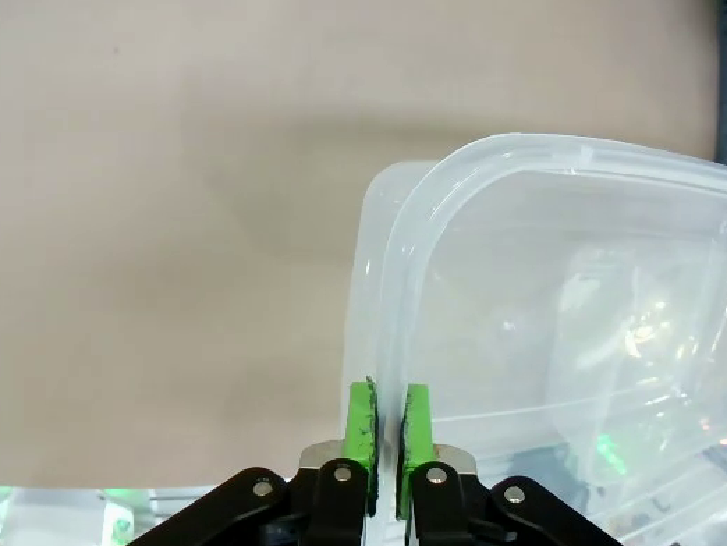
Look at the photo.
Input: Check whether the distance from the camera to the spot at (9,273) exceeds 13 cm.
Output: yep
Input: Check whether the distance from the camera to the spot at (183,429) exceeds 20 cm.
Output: yep
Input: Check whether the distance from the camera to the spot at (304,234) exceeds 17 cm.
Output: yep
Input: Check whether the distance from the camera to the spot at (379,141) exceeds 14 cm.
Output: yep
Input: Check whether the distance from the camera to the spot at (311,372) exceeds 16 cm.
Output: yep
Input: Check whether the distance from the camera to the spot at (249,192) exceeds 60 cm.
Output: nope
